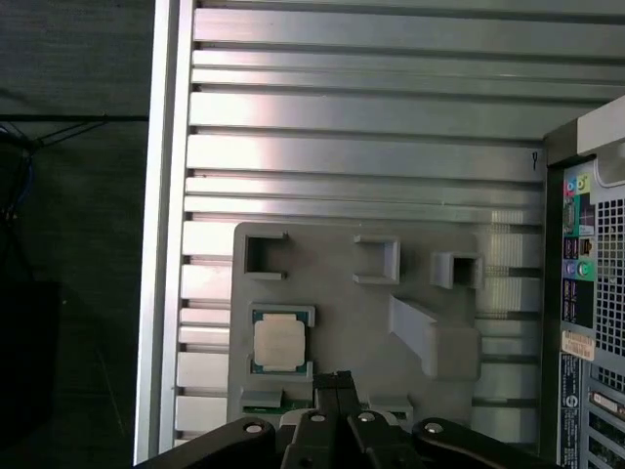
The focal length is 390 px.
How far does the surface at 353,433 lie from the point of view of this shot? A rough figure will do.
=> about 4 inches
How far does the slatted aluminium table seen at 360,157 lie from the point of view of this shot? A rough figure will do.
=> about 14 inches
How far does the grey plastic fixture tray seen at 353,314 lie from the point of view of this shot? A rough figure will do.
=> about 14 inches
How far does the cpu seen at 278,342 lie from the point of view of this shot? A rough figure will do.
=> about 13 inches
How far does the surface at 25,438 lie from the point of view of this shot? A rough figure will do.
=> about 47 inches
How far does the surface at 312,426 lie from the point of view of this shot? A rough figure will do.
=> about 4 inches
